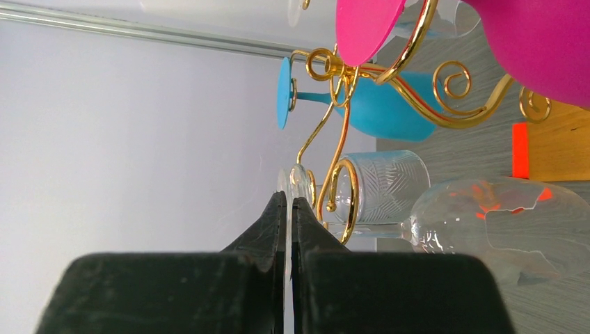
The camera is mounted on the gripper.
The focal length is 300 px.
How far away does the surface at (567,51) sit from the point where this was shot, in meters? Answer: The surface at (567,51) sits about 0.128 meters away.
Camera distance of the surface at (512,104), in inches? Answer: About 16.7 inches.
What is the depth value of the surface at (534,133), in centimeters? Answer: 37.2 centimeters or so.
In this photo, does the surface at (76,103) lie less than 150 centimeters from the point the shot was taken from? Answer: Yes.
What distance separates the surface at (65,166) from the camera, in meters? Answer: I'd estimate 0.681 meters.
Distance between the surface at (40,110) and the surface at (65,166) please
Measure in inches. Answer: Roughly 5.4 inches.
